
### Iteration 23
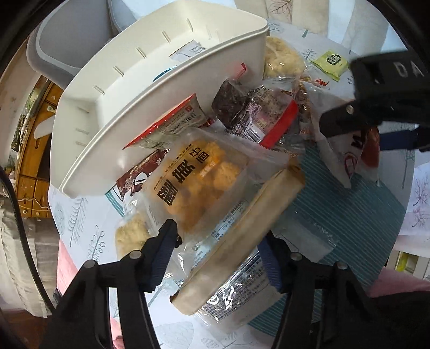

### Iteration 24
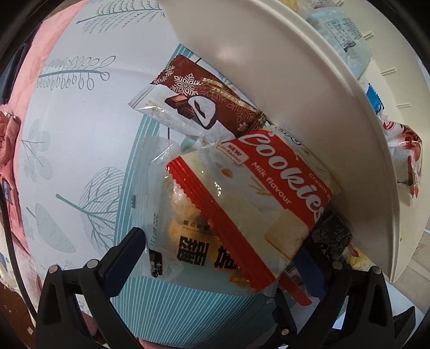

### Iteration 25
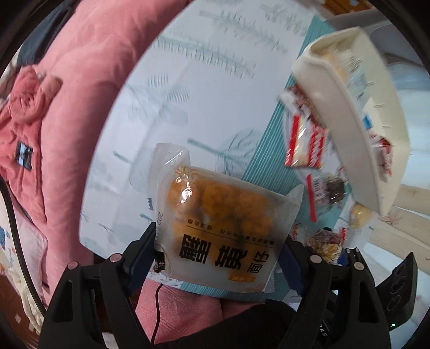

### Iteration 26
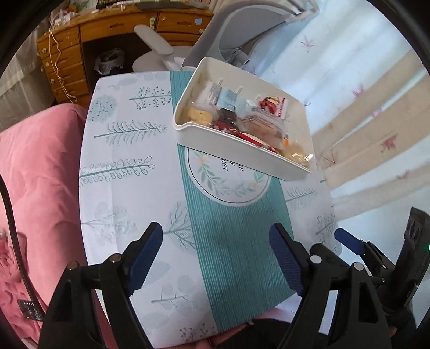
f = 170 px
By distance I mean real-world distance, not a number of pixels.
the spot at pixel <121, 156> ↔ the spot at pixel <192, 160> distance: 15cm
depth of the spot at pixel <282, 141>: 34cm
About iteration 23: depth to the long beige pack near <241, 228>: 10cm
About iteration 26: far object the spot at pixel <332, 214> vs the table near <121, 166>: the spot at pixel <332, 214>
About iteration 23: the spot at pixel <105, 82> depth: 26cm
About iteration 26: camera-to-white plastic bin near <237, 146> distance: 29cm
